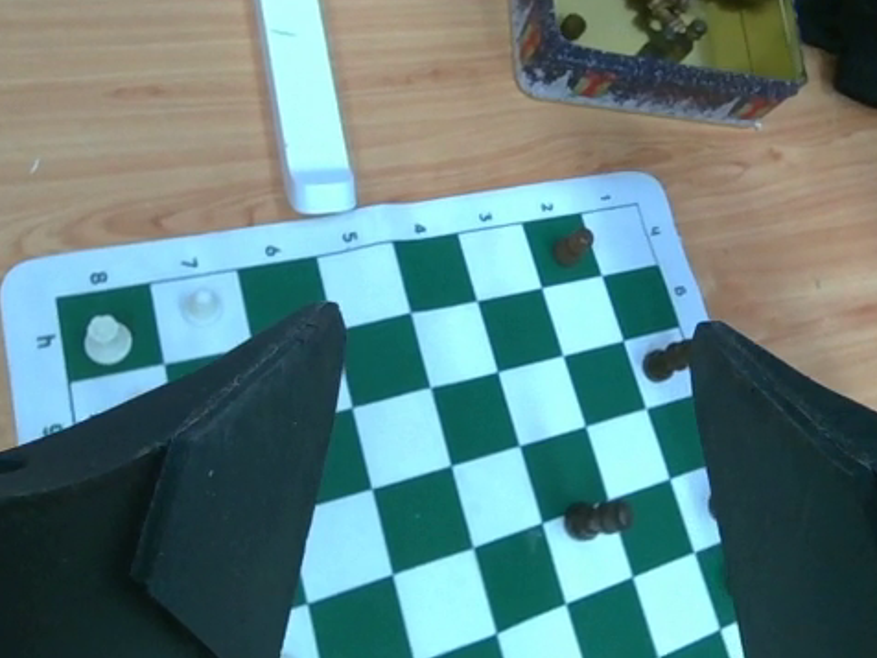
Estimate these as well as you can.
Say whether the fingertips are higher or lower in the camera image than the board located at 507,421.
Higher
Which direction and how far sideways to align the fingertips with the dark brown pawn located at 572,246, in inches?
Right 1.0 inches
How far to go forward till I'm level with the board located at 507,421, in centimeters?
9.7 centimeters
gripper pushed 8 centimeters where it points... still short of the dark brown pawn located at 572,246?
Yes
